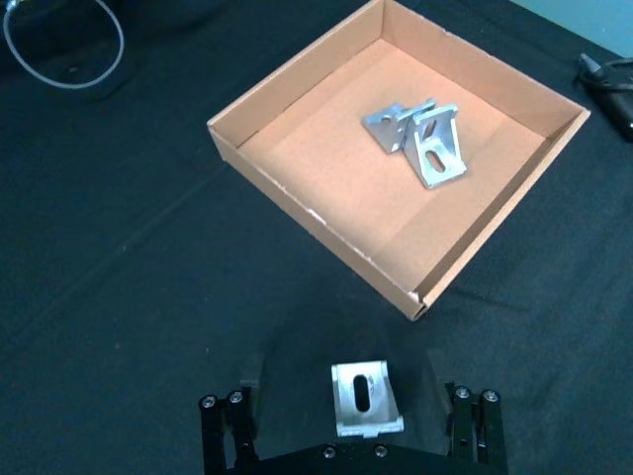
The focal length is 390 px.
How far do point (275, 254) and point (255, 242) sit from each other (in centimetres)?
1.8

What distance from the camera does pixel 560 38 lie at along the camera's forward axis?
14.64 inches

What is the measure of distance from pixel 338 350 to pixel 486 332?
10.0cm

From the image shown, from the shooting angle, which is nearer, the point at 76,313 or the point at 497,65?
the point at 76,313

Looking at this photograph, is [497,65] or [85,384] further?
[497,65]

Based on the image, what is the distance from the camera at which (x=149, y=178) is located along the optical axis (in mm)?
315

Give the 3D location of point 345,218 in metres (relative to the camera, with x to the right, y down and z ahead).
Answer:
(0.023, -0.015, 0.294)

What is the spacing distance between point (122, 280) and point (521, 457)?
0.285m

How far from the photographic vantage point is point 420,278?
0.274 meters

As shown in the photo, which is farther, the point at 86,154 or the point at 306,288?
the point at 86,154

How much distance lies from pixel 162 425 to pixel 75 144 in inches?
9.54

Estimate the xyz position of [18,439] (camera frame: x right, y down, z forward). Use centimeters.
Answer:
(-18.3, 12.4, 23.8)

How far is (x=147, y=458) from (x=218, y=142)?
216mm

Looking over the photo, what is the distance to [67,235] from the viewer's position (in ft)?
0.967

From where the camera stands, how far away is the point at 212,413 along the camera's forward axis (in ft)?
0.438

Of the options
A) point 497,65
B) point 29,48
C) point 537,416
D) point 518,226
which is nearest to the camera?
point 537,416

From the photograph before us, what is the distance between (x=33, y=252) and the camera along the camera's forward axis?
0.949 ft

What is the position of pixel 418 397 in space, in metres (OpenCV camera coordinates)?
(0.065, 0.100, 0.244)

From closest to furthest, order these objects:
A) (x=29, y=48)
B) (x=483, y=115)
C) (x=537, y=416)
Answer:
(x=537, y=416)
(x=483, y=115)
(x=29, y=48)

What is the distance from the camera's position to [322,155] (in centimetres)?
31.8

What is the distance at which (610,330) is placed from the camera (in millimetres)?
259

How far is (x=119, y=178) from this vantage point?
0.315 metres

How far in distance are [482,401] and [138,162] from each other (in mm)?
302
